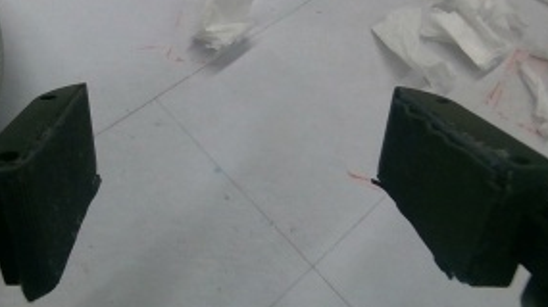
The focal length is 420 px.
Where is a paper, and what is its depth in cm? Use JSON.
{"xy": [395, 31], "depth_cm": 20.0}
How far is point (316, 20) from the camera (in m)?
0.204
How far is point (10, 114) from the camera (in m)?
0.171
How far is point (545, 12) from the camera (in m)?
0.211
